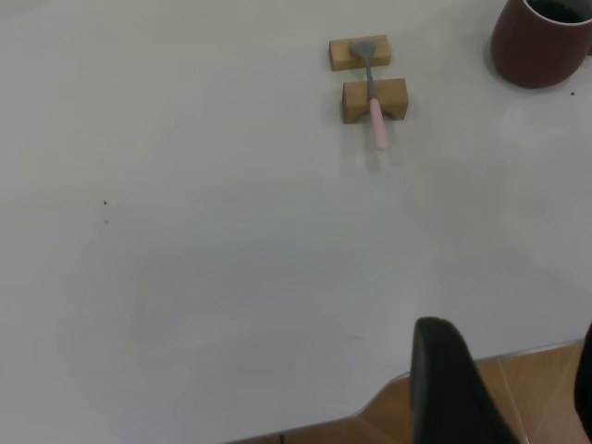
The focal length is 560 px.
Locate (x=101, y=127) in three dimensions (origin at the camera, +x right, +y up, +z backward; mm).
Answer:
(-207, 105, -587)

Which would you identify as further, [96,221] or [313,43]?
[313,43]

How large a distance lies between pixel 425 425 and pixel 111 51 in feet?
2.095

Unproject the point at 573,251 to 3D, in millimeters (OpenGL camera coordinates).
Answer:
(242, -20, -513)

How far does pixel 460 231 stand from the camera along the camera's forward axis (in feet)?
1.719

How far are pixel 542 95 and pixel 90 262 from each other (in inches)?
18.85

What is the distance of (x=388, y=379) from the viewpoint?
46.4 centimetres

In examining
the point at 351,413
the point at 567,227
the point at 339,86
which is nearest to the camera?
the point at 351,413

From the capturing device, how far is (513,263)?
508 millimetres

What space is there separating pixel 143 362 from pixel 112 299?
0.066m

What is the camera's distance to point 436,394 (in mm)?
93

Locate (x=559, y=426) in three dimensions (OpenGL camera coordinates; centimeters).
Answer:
(20.3, -15.7, -45.2)

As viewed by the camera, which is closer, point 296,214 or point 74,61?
point 296,214

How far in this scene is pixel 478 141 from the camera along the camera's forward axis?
1.868 feet

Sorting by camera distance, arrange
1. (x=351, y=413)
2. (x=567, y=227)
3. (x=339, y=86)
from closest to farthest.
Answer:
(x=351, y=413) → (x=567, y=227) → (x=339, y=86)

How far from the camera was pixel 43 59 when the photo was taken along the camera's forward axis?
0.632 metres

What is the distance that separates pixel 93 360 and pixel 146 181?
6.95 inches

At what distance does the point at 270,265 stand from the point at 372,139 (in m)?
0.171

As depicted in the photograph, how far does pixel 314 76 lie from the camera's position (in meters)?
0.613

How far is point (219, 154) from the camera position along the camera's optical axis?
1.867ft

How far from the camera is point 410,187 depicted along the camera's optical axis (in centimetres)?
54.7

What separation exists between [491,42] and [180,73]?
33.3cm

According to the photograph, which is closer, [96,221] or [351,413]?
[351,413]
